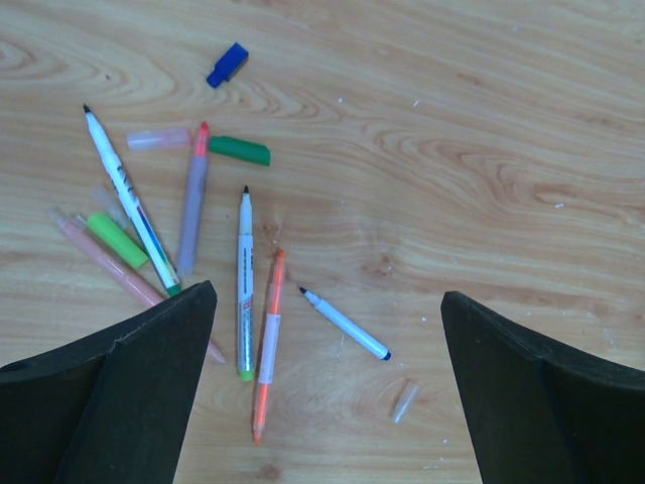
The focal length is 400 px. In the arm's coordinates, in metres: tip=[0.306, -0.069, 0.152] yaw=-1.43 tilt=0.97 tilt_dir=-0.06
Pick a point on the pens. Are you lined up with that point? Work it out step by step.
Pens: at (245, 282)
Going straight down, the gripper lands at: (276, 284)
Offset right in the image ≈ -0.021 m
Offset up in the image ≈ 0.000 m
Image right, in the arm's axes = (cos(yaw), sin(yaw)) = (cos(-1.43), sin(-1.43)) = (0.140, -0.990)
Image up, in the arm's axes = (-sin(yaw), cos(yaw)) = (0.990, 0.140)
Move = offset right × image right + offset up × image up = -0.021 × (0.140, -0.990) + 0.000 × (0.990, 0.140) = (-0.003, 0.021) m
Goal = tip + move = (0.306, -0.069) + (-0.003, 0.021) = (0.303, -0.048) m
Distance to move = √((-0.003)² + 0.021²) = 0.021 m
Lined up (within 0.02 m)? 0.021 ≥ 0.02, so no
